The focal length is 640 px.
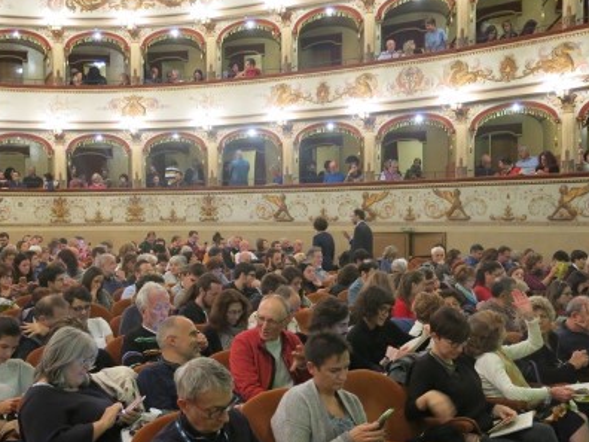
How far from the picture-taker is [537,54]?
49.6 feet

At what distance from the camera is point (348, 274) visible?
722cm

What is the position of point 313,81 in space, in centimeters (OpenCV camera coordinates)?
(50, -384, 1814)

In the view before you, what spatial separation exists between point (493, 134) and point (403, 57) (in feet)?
13.9

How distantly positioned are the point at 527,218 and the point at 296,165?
269 inches

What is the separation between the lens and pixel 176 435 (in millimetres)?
2492

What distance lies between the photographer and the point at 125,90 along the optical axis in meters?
20.1

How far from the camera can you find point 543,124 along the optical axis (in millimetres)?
18728

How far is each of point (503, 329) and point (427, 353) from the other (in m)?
0.80

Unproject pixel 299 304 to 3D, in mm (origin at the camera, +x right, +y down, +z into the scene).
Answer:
(49, 800, 6140)

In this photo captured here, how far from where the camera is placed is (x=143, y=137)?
20083 millimetres

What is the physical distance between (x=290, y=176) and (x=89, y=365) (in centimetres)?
1557

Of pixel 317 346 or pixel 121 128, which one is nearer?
pixel 317 346

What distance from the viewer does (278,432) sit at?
2.90 m

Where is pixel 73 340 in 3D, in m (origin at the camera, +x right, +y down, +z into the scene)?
(-1.05, 0.56, 2.98)

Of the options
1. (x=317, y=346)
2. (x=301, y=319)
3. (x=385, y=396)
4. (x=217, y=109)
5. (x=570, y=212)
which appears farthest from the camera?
(x=217, y=109)

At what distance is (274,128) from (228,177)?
8.93ft

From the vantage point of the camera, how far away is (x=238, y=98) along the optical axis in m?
19.1

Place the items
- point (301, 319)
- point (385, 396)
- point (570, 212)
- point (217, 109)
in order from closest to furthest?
1. point (385, 396)
2. point (301, 319)
3. point (570, 212)
4. point (217, 109)

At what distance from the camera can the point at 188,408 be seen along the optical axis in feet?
8.21

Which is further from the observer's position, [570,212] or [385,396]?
[570,212]

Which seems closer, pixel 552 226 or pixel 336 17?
pixel 552 226

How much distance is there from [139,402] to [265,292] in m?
2.88
